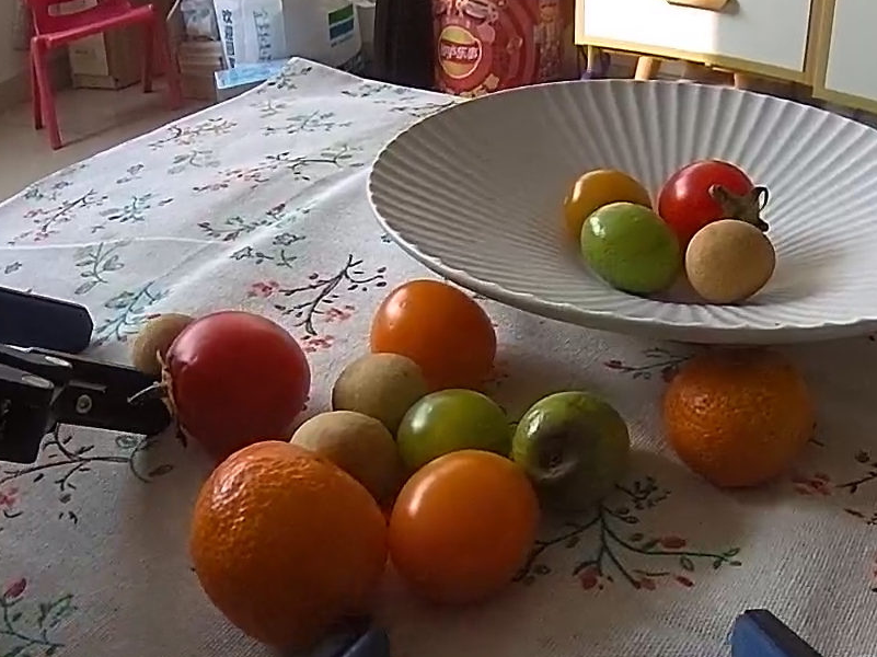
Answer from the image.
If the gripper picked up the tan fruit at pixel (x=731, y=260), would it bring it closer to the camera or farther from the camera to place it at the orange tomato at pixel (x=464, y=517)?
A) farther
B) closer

B)

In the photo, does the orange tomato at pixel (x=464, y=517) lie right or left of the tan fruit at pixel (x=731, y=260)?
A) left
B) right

A)

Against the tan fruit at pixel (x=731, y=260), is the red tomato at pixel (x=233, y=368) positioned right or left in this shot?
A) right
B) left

B)

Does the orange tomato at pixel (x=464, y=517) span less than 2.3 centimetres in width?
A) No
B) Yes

A)

